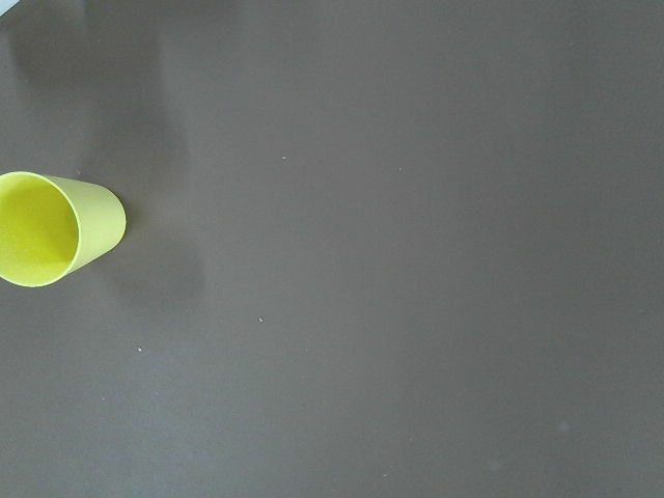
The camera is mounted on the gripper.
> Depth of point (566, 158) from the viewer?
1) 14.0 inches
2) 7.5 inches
1
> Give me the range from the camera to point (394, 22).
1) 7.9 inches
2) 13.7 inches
2
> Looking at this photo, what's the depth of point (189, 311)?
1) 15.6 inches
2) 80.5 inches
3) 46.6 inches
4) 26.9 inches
1
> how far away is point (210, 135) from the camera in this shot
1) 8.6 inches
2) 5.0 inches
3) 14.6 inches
3
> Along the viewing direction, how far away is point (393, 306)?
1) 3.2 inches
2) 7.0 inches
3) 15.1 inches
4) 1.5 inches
3
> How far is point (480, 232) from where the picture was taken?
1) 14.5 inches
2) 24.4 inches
1
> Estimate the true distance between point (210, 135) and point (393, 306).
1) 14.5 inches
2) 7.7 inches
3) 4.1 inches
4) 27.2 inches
2
